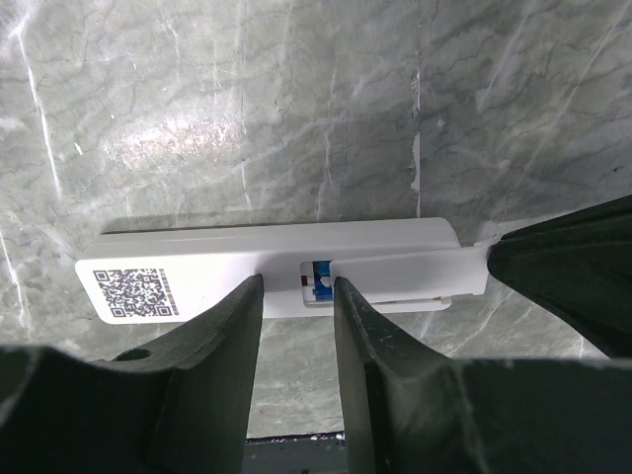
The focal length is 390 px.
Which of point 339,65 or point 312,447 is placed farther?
point 312,447

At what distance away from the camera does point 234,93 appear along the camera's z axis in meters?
0.132

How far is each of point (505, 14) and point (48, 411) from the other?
0.147m

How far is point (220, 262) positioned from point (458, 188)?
0.097m

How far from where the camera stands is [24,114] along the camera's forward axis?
136mm

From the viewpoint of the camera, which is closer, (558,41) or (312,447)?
(558,41)

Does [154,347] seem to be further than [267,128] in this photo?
No

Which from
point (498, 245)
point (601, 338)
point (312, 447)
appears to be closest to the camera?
point (601, 338)

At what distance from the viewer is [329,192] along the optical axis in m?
0.154

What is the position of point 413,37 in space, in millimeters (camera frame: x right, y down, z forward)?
(32, -65, 123)

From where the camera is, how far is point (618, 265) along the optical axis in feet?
0.344

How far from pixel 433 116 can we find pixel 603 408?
121 mm

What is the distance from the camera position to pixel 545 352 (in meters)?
0.208

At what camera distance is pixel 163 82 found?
13.0cm

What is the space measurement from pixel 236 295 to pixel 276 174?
52 mm

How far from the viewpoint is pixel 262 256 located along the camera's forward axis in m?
0.145

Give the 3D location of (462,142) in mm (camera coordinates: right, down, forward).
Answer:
(55, -36, 143)

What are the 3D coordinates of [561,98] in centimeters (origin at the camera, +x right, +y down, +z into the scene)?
(8.6, -4.9, 13.4)

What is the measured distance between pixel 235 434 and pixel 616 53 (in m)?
0.167

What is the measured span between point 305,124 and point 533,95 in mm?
80

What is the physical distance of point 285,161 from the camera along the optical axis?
5.77 inches

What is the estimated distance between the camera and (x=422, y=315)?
0.192 metres

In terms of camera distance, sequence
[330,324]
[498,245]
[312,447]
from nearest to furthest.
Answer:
1. [498,245]
2. [330,324]
3. [312,447]
